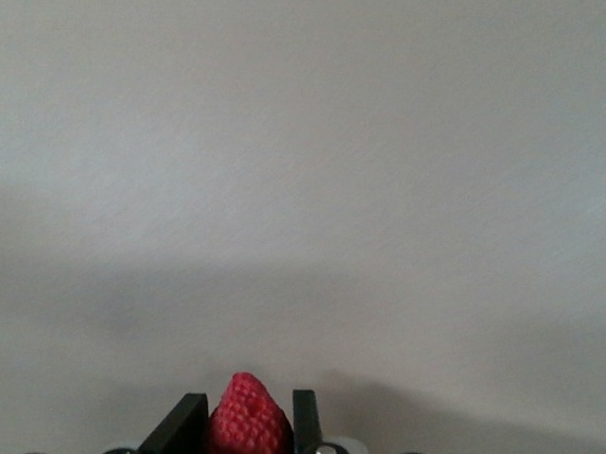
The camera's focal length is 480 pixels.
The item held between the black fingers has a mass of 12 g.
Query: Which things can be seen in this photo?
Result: A red strawberry, the black fingers of a gripper and a plain pale grey surface are in view.
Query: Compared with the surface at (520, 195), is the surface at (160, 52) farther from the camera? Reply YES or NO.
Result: YES
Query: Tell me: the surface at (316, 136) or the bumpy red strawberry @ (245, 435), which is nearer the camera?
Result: bumpy red strawberry @ (245, 435)
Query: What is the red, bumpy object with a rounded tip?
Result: A strawberry
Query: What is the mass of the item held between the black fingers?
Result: Its mass is 12 g.
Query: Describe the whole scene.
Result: A red, bumpy strawberry sits between two black gripper fingers at the bottom edge of the photo. The rest of the view is a plain, pale grey surface with soft shadows across it.
